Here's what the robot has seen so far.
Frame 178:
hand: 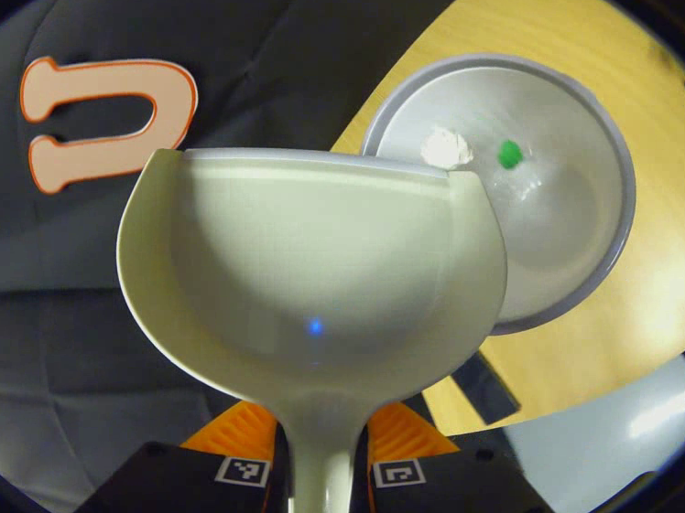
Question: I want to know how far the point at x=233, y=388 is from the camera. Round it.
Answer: ~10 centimetres

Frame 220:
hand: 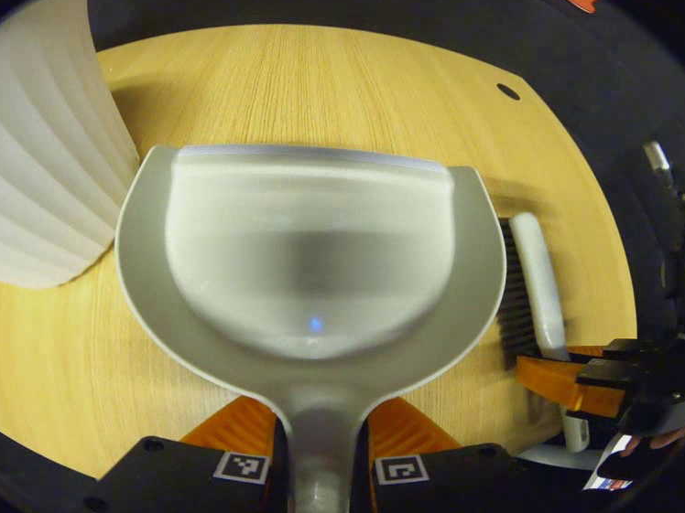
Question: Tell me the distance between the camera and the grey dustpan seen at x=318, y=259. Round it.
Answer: ~16 centimetres

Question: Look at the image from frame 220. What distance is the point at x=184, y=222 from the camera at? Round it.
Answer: ~15 centimetres

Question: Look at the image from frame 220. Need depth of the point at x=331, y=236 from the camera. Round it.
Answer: ~16 centimetres

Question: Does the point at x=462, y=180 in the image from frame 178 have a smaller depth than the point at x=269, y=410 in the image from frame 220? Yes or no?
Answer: no

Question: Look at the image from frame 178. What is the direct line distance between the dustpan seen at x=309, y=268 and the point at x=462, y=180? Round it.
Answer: ~11 centimetres

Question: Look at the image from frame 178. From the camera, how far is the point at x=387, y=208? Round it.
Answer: ~16 centimetres

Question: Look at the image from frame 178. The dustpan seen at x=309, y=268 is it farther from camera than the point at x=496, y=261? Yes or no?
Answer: yes

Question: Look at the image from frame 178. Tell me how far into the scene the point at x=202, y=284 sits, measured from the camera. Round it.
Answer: ~14 centimetres

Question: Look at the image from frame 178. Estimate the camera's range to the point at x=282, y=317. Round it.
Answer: ~14 centimetres

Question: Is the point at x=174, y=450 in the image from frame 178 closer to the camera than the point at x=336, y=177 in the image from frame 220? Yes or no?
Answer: yes

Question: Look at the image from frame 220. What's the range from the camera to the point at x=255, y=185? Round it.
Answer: ~16 centimetres

